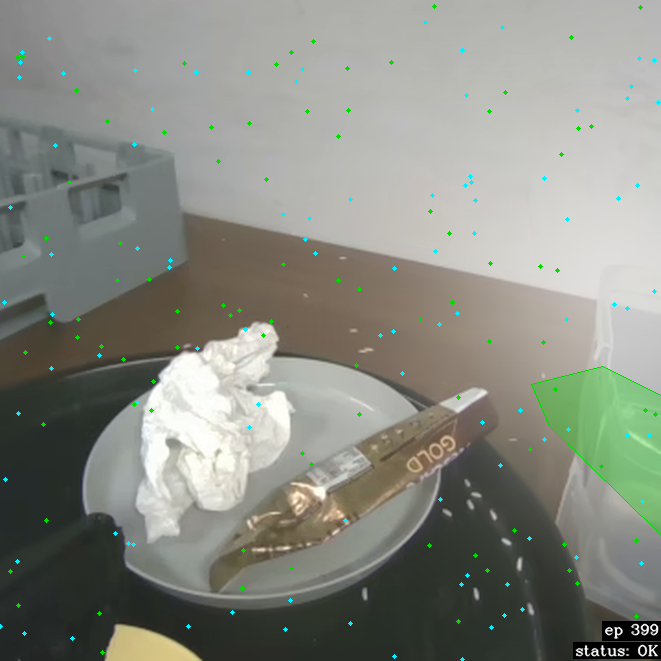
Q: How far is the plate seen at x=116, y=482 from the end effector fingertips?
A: 26.8 cm
